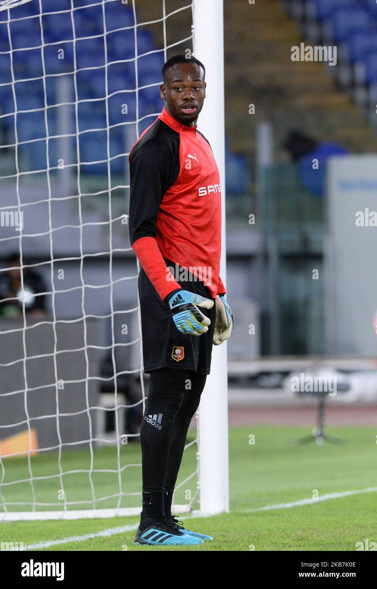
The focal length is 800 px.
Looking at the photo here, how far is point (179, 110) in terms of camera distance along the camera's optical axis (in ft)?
8.75

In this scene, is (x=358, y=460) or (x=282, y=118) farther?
(x=282, y=118)

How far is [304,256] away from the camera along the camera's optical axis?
12.9 metres

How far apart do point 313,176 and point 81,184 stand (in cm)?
371

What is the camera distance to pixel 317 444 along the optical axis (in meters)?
7.35

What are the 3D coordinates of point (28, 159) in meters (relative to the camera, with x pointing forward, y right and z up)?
(13.12, -2.63, 2.22)

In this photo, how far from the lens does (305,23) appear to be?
1464 centimetres

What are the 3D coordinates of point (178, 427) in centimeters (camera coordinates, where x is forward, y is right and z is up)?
(276, -4, -46)

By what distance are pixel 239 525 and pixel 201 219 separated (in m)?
1.31

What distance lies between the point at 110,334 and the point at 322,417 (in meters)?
5.63

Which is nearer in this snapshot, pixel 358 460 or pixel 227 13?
pixel 358 460

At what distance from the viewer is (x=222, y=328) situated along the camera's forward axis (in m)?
2.93

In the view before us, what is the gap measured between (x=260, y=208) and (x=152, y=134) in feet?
34.5

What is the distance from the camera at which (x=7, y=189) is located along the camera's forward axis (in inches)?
510

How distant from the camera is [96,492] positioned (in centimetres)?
479

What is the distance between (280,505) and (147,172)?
216 cm

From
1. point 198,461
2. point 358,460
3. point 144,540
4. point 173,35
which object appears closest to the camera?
point 144,540

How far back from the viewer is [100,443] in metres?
7.27

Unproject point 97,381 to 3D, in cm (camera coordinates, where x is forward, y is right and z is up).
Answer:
(709, -80, -77)

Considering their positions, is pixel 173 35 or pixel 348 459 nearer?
pixel 348 459

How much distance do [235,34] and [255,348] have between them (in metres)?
6.14

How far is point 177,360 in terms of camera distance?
8.50ft

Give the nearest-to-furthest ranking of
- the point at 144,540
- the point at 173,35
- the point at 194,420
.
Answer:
the point at 144,540
the point at 194,420
the point at 173,35
